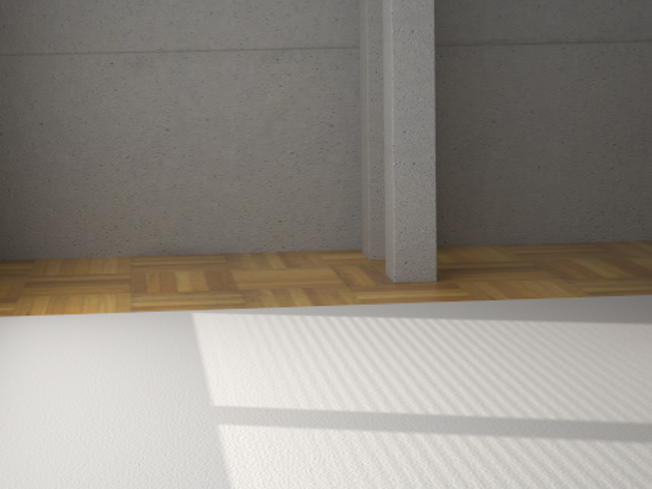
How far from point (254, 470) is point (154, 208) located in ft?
11.1

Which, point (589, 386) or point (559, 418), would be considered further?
point (589, 386)

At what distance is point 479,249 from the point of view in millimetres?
6744

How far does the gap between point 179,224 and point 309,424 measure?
301 centimetres

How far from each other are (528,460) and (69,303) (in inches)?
101

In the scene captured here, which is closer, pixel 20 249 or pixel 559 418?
pixel 559 418

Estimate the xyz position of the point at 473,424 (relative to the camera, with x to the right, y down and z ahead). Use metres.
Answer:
(0.43, 0.52, 3.76)

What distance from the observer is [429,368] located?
4364mm

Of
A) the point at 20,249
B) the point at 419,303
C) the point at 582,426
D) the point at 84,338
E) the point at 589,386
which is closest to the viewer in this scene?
the point at 582,426

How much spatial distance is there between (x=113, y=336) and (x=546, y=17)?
319cm

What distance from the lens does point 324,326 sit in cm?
498

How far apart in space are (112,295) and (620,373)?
2323 millimetres

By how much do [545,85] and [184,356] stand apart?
3109 millimetres

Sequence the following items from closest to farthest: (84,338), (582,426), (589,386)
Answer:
1. (582,426)
2. (589,386)
3. (84,338)

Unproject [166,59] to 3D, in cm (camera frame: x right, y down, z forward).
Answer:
(-84, -98, 643)

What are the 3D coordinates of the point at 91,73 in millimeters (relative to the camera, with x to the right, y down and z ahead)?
(-1234, -897, 6382)

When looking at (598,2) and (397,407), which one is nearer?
(397,407)

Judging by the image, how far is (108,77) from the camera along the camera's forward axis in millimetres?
6401

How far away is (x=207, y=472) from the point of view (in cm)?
332

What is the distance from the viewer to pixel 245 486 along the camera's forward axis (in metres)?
3.22

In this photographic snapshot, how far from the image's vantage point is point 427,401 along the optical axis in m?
3.97

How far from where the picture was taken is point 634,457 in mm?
3482

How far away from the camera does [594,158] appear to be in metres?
6.88
